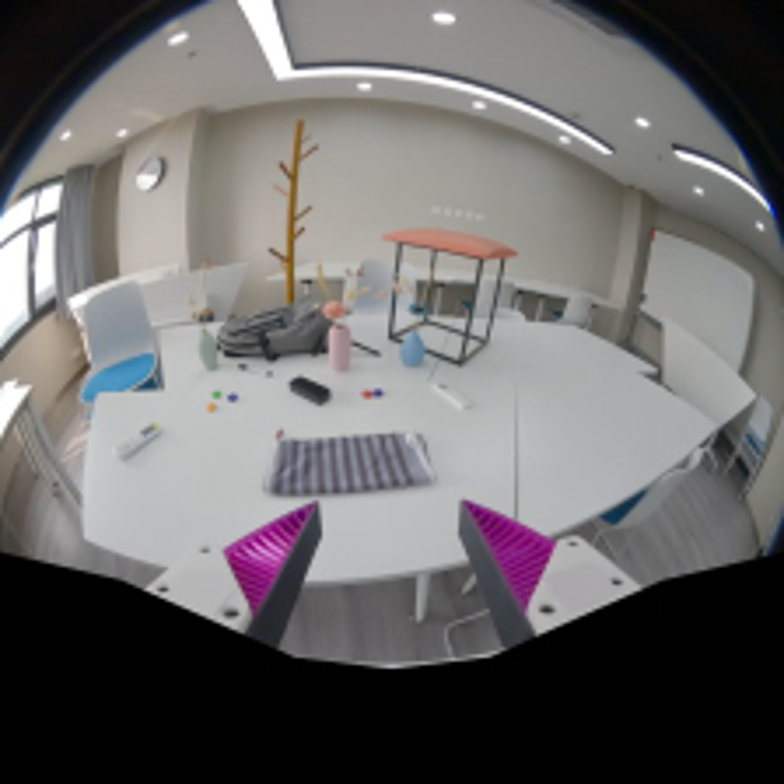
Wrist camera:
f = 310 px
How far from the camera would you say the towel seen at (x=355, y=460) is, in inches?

26.4 inches

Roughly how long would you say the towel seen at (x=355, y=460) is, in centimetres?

35.3 centimetres

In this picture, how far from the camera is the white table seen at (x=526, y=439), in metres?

0.796 metres

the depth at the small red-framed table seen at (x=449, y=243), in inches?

35.6 inches

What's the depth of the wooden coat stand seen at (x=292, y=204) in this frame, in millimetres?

1296 millimetres

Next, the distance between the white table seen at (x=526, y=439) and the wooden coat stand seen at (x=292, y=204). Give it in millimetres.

1492 millimetres

